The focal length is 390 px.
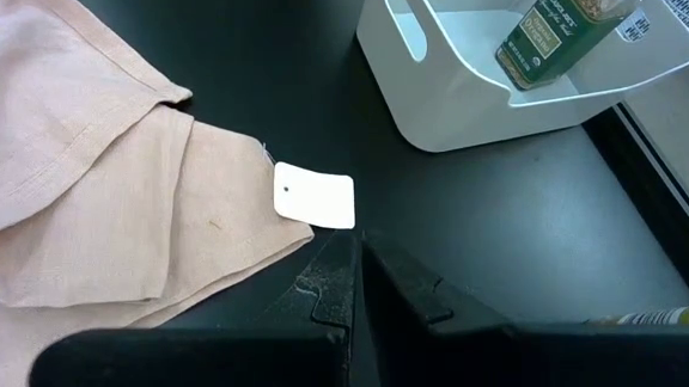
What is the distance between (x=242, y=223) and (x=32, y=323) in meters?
0.097

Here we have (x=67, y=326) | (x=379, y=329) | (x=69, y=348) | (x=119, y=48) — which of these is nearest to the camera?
(x=69, y=348)

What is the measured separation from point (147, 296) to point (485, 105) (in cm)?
19.0

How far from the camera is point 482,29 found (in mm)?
331

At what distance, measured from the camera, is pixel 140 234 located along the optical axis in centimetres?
17.8

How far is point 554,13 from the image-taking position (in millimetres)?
263

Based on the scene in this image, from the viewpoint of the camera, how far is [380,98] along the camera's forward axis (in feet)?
0.893

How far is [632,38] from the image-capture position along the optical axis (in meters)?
0.286

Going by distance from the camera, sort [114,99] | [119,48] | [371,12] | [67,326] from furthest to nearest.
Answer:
[371,12] > [119,48] > [114,99] > [67,326]

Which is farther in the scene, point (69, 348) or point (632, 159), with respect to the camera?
point (632, 159)

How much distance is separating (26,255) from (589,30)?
33.6 centimetres

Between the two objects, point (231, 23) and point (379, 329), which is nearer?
point (379, 329)

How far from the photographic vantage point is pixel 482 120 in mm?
228

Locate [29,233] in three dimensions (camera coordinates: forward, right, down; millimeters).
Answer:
(161, -136, 17)

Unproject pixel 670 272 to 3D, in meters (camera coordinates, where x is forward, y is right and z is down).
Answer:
(0.282, 0.228, 0.056)

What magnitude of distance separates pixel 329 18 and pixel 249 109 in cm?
10.7

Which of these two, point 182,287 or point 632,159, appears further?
point 632,159

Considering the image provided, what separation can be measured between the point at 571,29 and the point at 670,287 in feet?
0.621

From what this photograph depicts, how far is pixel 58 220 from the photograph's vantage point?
170 millimetres

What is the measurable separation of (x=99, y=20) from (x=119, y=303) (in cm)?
16.7

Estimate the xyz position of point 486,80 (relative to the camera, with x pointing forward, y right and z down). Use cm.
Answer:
(18.8, 6.8, -5.5)

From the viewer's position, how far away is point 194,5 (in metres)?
0.260

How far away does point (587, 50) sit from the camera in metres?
0.284
